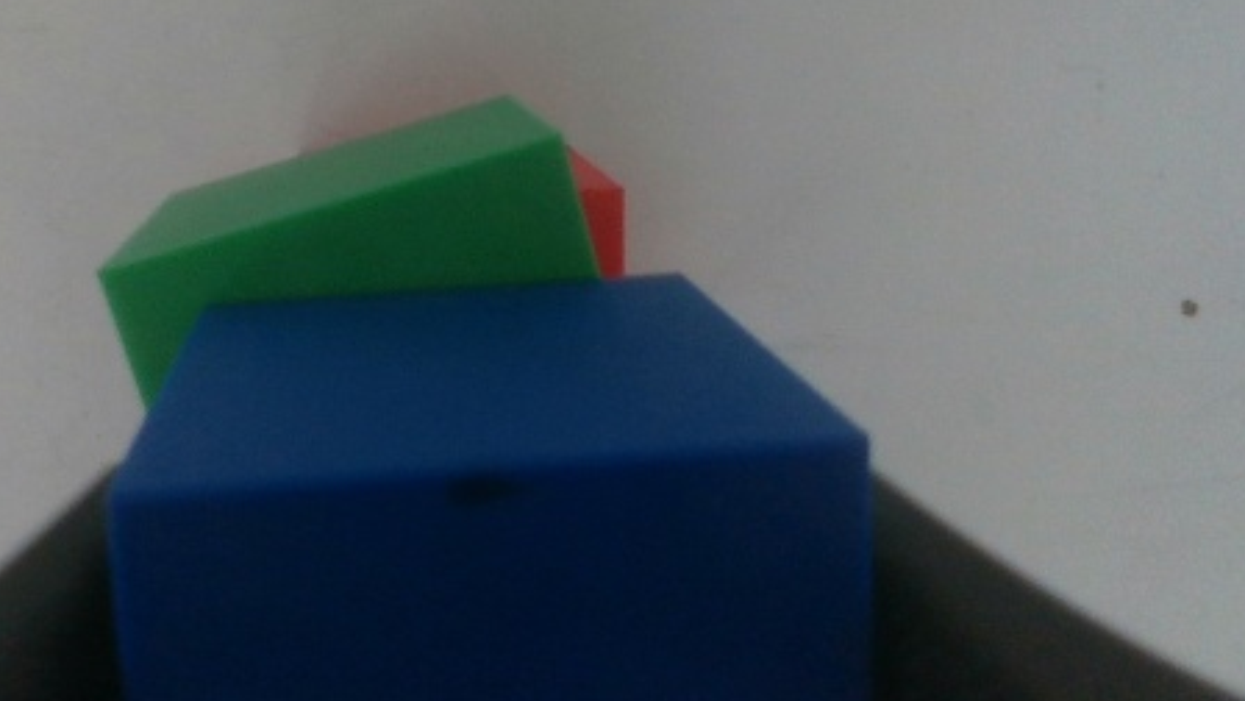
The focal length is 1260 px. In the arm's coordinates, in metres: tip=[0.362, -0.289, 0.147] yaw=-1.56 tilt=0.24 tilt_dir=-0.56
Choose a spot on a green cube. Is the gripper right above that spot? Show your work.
Green cube: pixel (348, 237)
Going straight down, the gripper lands at: (484, 549)
Gap right in the picture ≈ -0.011 m
Gap up in the picture ≈ 0.028 m
Picture right, in the arm's axes = (cos(yaw), sin(yaw)) = (cos(-1.56), sin(-1.56)) = (0.011, -1.000)
Picture up, in the arm's axes = (-sin(yaw), cos(yaw)) = (1.000, 0.011)
Move = gap right × picture right + gap up × picture up = -0.011 × (0.011, -1.000) + 0.028 × (1.000, 0.011) = (0.028, 0.011) m
New position = tip + move = (0.362, -0.289) + (0.028, 0.011) = (0.390, -0.278) m
Distance to move = √(0.028² + 0.011²) = 0.030 m
Lined up (within 0.02 m)? 0.030 ≥ 0.02, so no
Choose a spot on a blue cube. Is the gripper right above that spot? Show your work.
Blue cube: pixel (487, 516)
Going straight down, the gripper lands at: (484, 549)
Gap right in the picture ≈ -0.003 m
Gap up in the picture ≈ 0.015 m
Picture right, in the arm's axes = (cos(yaw), sin(yaw)) = (cos(-1.56), sin(-1.56)) = (0.011, -1.000)
Picture up, in the arm's axes = (-sin(yaw), cos(yaw)) = (1.000, 0.011)
Move = gap right × picture right + gap up × picture up = -0.003 × (0.011, -1.000) + 0.015 × (1.000, 0.011) = (0.015, 0.003) m
New position = tip + move = (0.362, -0.289) + (0.015, 0.003) = (0.377, -0.286) m
Distance to move = √(0.015² + 0.003²) = 0.015 m
Lined up (within 0.02 m)? 0.015 < 0.02, so yes
